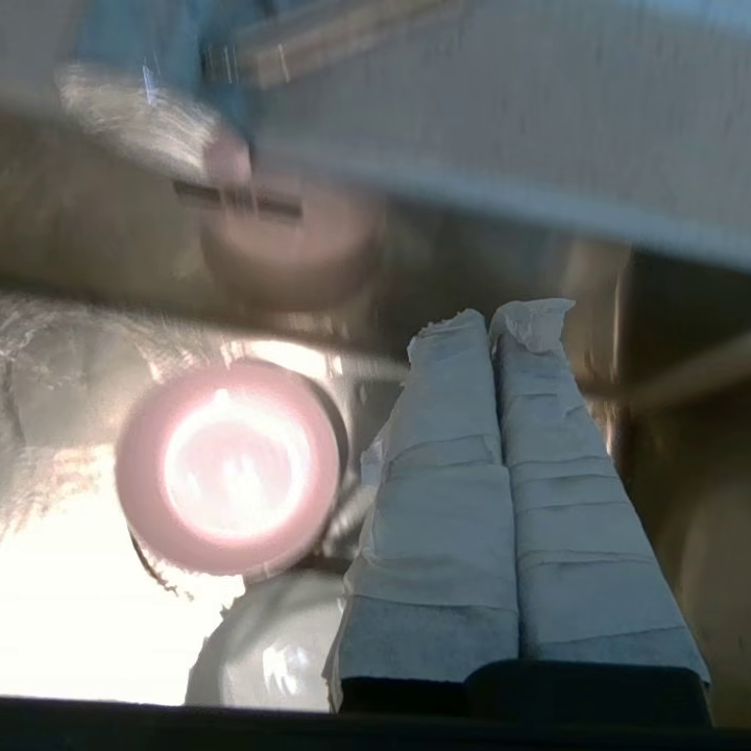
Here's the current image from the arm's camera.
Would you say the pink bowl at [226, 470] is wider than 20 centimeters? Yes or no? No.
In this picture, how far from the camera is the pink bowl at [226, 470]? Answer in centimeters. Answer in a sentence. Seen from the camera, the pink bowl at [226, 470] lies at a depth of 40.8 centimeters.
